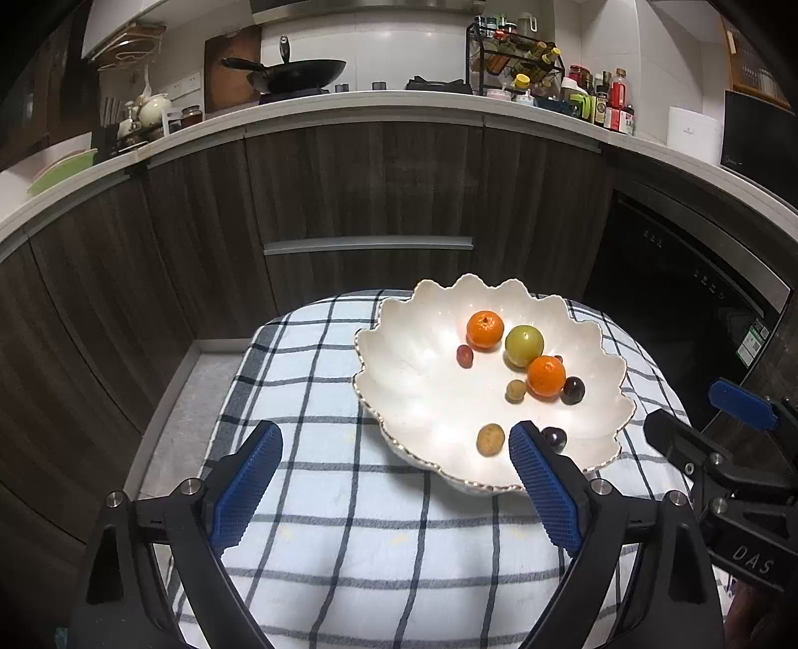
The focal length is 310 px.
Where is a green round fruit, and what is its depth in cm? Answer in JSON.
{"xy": [524, 346], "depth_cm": 32.2}
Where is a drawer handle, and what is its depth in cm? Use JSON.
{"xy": [369, 245], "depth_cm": 79.2}
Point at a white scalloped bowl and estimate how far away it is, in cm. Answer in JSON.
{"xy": [399, 370], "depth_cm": 32.9}
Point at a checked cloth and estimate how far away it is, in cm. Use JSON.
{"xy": [359, 524], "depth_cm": 21.8}
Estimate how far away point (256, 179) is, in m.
0.654
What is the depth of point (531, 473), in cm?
9.1
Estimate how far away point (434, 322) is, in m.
0.374
